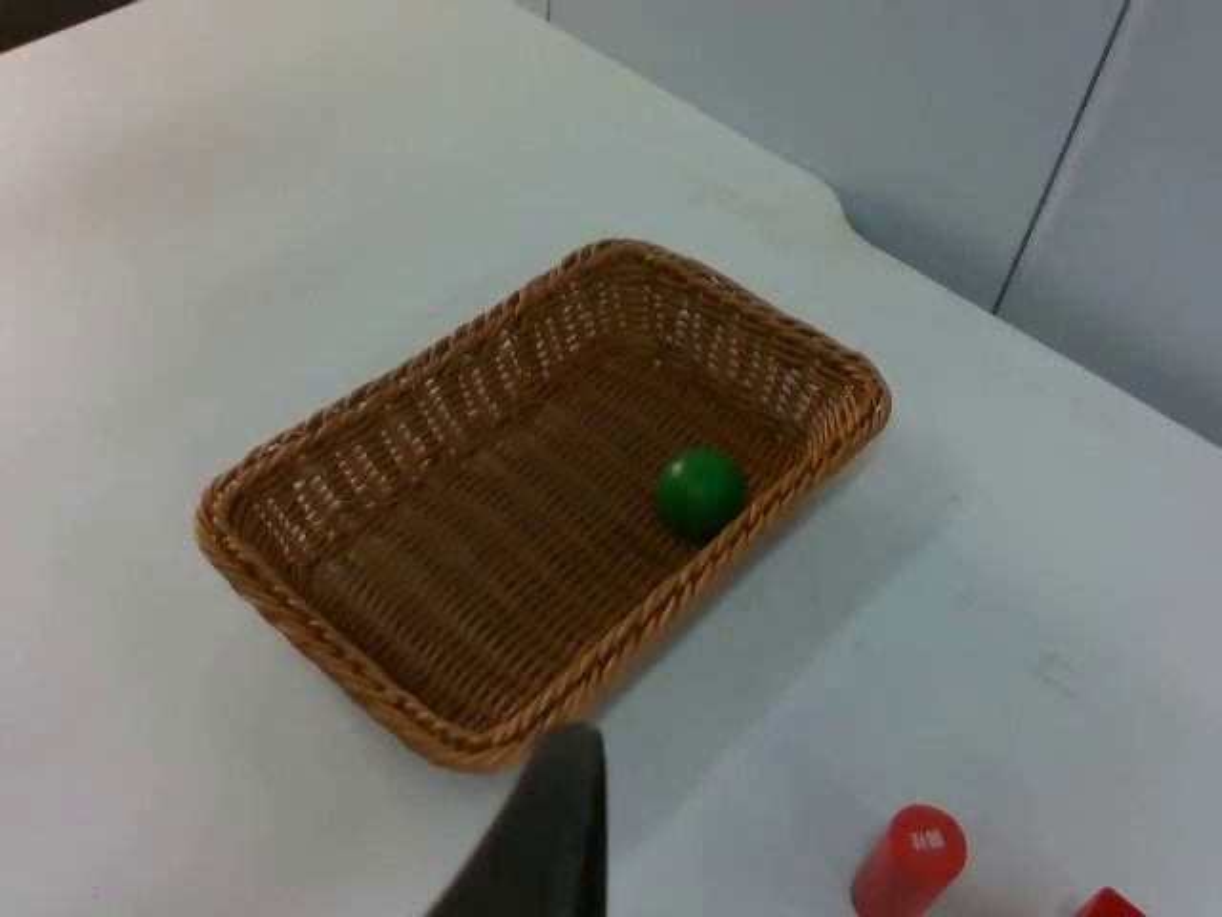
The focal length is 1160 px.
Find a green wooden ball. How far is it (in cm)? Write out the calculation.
Pixel: (701, 486)
Edge pixels: (667, 524), (730, 460)
Apparent span = √((730 - 667)² + (524 - 460)²) = 90 px
Physical span ≈ 4.3 cm
Distance = focal length × physical span / apparent span = 1160 × 4.3 / 90 = 55.4 cm
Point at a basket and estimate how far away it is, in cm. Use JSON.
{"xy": [451, 539], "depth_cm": 56.4}
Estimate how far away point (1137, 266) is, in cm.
67.4
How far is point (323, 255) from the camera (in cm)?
70.7
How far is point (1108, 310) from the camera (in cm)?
70.2
